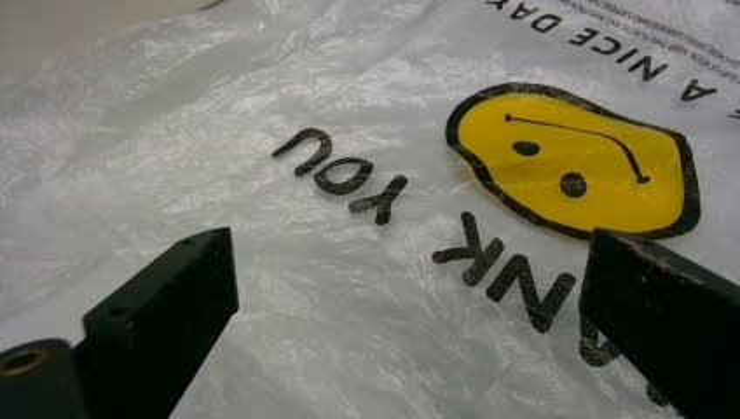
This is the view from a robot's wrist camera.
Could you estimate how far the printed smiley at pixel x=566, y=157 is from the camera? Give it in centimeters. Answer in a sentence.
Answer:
The printed smiley at pixel x=566, y=157 sits 17.7 centimeters from the camera.
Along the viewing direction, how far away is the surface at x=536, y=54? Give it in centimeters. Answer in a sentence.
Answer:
From the viewpoint of this photo, the surface at x=536, y=54 is 21.6 centimeters away.
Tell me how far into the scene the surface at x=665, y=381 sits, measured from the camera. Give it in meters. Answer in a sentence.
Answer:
The surface at x=665, y=381 lies at roughly 0.070 meters from the camera.
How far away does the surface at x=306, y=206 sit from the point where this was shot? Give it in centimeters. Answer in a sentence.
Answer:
The surface at x=306, y=206 is at a depth of 17.0 centimeters.
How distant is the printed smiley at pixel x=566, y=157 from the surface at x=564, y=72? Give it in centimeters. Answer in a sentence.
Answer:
The segment joining the surface at x=564, y=72 and the printed smiley at pixel x=566, y=157 has a length of 6.2 centimeters.
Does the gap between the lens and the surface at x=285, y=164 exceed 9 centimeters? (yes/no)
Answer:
yes
